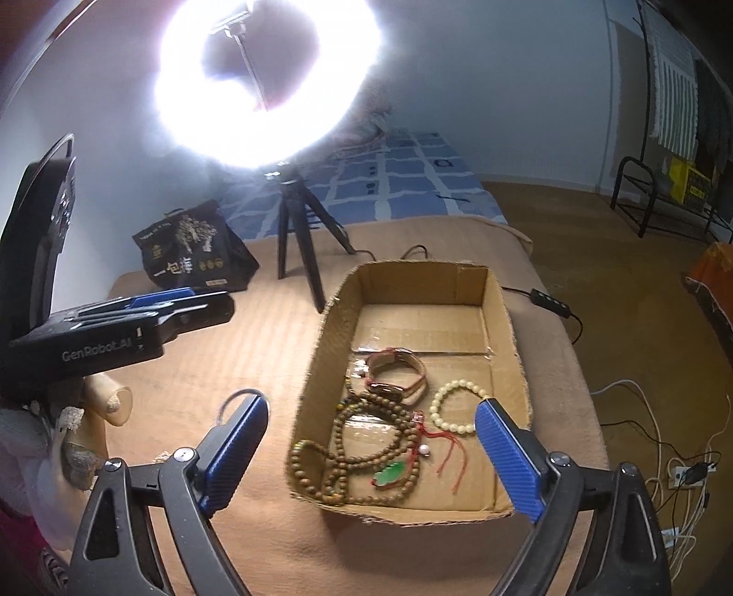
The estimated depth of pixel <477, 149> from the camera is 131.7 centimetres.
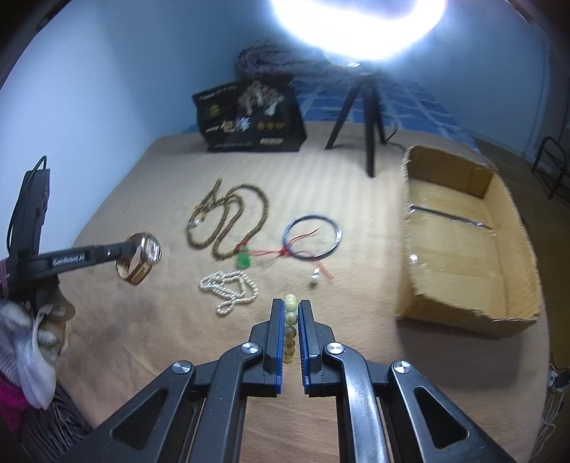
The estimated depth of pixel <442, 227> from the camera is 24.3 centimetres.
